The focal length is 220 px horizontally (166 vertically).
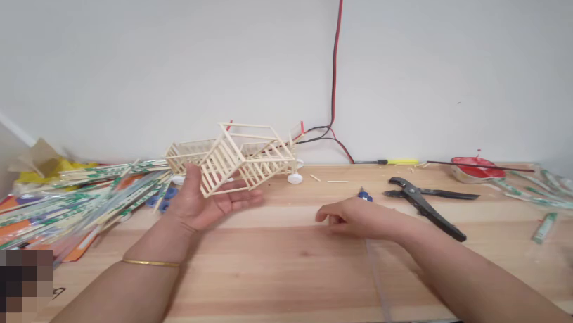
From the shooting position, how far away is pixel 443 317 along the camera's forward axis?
25.3 centimetres

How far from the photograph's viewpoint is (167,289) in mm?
258

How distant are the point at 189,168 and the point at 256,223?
17.0 centimetres

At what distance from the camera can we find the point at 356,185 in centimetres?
47.5

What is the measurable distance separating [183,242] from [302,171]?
1.018ft

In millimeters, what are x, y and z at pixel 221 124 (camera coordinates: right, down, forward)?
(-74, -55, 261)

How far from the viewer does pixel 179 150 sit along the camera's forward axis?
49.0 cm

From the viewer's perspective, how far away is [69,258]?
1.082 feet

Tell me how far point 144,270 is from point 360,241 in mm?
297

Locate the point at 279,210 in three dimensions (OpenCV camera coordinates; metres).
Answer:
(-0.014, 0.120, 0.404)

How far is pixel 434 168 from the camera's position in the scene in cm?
54.1

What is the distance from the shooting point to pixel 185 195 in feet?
0.999

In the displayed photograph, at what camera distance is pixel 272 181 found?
492 millimetres

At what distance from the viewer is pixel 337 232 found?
1.096 feet

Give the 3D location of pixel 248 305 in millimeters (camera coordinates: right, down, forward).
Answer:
(-48, 244, 268)
